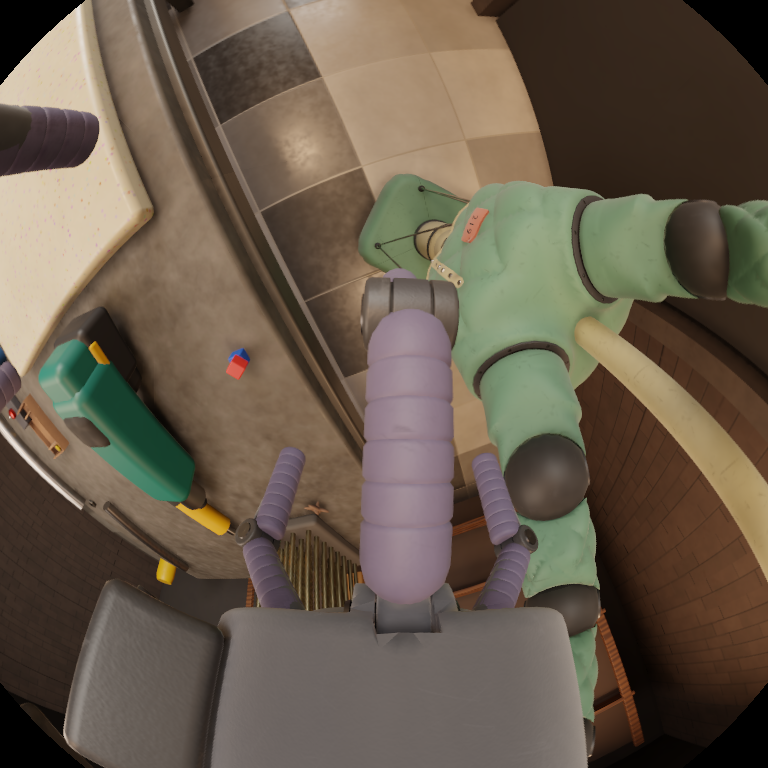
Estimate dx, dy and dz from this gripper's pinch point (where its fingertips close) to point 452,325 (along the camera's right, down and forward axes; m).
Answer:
(0.008, -0.024, -0.084)

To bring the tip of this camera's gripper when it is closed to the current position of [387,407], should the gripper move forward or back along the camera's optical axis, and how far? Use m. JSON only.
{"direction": "back", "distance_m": 0.090}

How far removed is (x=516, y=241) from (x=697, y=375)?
4.019ft

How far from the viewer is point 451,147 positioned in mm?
999

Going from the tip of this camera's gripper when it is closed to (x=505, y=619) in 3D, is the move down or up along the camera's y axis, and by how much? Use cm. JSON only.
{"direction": "down", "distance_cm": 2.0}

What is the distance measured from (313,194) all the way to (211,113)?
0.687 m

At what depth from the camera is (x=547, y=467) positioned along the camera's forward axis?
29.2cm

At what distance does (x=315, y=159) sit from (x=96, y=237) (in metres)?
1.001

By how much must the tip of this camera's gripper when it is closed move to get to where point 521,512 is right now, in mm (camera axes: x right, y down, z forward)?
(171, 149, 188)

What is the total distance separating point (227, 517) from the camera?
93.0 cm

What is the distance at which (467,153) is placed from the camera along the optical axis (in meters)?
1.018

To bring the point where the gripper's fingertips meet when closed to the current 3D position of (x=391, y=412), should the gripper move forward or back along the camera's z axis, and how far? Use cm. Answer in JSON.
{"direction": "back", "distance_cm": 9.1}

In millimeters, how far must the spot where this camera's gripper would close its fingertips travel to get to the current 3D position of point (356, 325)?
1390

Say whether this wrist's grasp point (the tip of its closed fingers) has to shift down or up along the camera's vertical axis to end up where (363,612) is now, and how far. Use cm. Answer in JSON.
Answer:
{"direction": "down", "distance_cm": 1.9}

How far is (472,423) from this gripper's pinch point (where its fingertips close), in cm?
198.4

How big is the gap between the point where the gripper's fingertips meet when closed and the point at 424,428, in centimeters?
9.2

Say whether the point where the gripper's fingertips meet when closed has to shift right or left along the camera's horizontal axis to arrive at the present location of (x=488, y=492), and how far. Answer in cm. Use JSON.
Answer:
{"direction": "right", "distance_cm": 4.4}

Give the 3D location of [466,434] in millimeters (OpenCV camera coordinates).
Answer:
(600, 367, 2054)

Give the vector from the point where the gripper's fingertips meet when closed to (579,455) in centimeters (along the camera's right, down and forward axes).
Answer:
(23.5, 7.3, 16.5)

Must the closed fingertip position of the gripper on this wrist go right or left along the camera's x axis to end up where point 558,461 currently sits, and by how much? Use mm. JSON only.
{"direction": "right", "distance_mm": 199}
